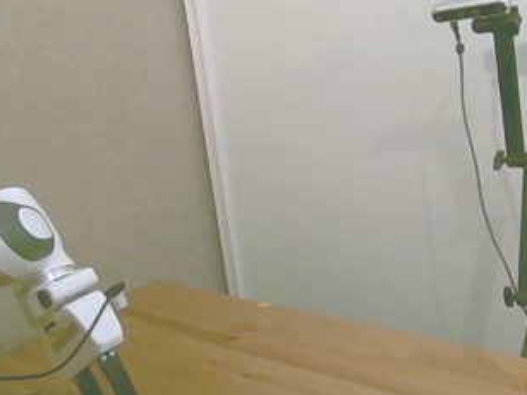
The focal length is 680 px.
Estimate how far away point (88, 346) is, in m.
0.818
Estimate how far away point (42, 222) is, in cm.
83.7
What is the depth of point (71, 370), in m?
0.898
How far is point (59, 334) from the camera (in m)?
0.888
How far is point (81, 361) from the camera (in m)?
0.857
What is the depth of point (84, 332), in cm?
80.9
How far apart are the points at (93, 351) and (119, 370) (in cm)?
4.4
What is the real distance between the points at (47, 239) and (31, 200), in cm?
10.4
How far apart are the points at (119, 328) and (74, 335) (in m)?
0.069
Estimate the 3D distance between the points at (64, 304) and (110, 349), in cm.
8.1
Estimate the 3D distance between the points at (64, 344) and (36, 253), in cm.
14.8
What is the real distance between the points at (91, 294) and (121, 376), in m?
0.109
